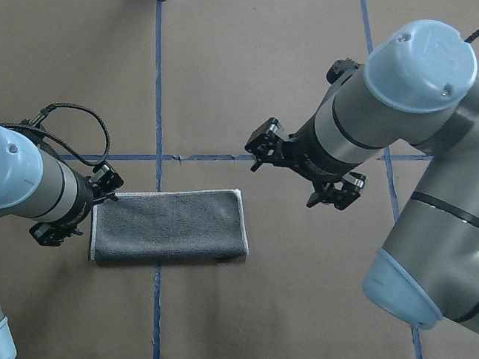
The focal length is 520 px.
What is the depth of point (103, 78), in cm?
95.1
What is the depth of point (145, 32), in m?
0.988
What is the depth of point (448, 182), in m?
0.456
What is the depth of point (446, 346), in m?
0.792
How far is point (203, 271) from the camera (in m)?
0.825
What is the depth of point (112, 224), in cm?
84.6
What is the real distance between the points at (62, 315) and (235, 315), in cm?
26.6
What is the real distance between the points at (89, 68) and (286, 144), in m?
0.486
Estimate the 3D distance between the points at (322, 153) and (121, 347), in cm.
42.0
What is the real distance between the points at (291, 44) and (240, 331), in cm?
55.5
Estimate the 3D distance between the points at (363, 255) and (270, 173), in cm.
20.4
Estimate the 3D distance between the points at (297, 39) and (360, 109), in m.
0.571
